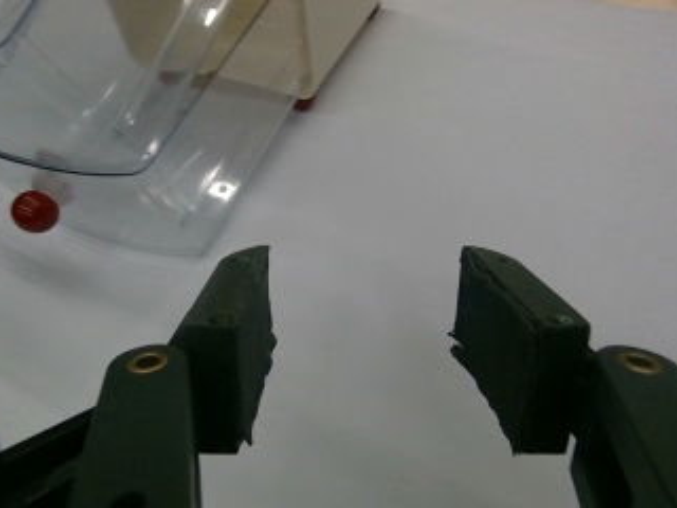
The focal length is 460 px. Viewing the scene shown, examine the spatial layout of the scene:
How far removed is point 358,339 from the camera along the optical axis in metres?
0.175

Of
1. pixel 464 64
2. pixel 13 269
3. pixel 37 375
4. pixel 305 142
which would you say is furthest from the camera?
pixel 464 64

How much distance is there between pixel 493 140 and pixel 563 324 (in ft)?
0.631

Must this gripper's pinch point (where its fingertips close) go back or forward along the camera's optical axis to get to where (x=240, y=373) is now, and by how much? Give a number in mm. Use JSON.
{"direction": "back", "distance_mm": 39}

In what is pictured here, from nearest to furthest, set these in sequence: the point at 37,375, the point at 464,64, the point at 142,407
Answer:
the point at 142,407
the point at 37,375
the point at 464,64

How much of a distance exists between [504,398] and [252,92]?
25.1 cm

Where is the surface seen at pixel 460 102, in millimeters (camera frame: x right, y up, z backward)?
(70, 87, -265)

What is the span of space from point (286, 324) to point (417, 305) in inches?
2.07

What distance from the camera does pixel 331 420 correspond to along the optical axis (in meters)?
0.157

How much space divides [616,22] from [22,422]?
0.403 meters

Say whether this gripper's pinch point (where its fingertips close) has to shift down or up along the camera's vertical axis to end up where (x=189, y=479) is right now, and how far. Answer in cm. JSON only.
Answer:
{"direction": "down", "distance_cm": 1.8}

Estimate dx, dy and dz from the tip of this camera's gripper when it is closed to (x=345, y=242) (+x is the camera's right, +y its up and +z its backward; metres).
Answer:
(-0.003, 0.012, -0.093)

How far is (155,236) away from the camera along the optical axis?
214 mm

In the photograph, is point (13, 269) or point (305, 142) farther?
point (305, 142)

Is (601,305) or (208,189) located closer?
(601,305)

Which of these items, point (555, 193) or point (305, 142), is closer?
point (555, 193)

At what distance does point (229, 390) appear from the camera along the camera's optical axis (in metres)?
0.073

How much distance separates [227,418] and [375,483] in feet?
0.288

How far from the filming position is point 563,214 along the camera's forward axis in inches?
8.23

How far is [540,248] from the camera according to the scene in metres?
0.198

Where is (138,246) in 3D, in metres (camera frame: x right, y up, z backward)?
(-0.093, 0.003, -0.211)

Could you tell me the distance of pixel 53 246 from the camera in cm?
21.4

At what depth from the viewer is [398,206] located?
0.218 meters

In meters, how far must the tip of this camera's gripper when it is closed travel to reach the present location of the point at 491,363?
0.038

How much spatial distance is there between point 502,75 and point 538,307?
0.808 feet

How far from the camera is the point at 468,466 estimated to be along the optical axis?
0.145m

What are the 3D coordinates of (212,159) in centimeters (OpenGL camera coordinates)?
(-6.8, 5.1, -24.7)
